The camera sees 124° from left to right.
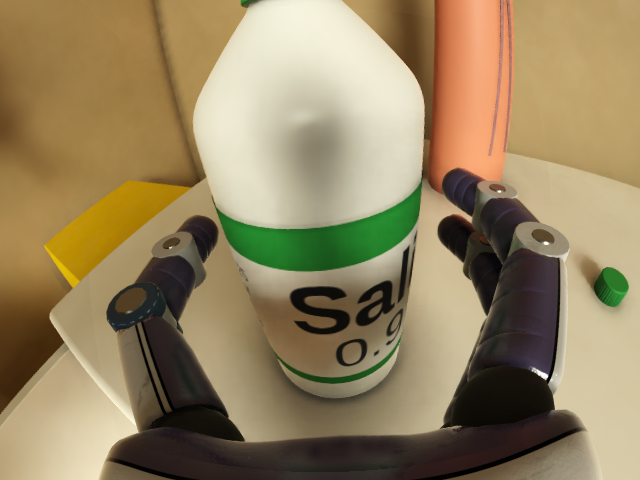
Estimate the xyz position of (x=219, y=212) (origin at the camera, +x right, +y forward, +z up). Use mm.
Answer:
(-30, 85, 8)

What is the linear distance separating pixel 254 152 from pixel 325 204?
20 mm

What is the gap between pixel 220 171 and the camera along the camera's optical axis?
2.74 inches

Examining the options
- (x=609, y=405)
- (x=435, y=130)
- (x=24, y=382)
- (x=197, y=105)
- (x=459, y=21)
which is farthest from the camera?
(x=24, y=382)

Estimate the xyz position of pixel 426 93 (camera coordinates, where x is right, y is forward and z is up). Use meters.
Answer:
(0.188, 0.456, 0.259)

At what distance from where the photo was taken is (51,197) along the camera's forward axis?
0.453 m

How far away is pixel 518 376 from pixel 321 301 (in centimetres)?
6.1

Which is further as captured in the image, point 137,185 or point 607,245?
point 137,185

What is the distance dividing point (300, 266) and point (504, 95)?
0.846ft

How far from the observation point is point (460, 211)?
0.263 m

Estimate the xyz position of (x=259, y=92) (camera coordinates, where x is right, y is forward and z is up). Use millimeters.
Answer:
(-13, 56, 31)

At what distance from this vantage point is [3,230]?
13.91 inches

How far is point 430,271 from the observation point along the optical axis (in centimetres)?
20.8

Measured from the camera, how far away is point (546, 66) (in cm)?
32.2

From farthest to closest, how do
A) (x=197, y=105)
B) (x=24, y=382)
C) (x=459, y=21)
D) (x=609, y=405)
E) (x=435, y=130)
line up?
(x=24, y=382), (x=435, y=130), (x=459, y=21), (x=609, y=405), (x=197, y=105)

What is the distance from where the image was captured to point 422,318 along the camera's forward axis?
0.177 metres

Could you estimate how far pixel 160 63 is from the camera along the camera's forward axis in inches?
24.40

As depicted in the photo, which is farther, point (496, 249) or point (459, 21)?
point (459, 21)

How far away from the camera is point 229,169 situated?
6.7 centimetres

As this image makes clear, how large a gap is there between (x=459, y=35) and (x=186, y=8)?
0.673 metres

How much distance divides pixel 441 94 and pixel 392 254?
222 mm

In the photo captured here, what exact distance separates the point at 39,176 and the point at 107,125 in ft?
0.682

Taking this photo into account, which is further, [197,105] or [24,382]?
[24,382]
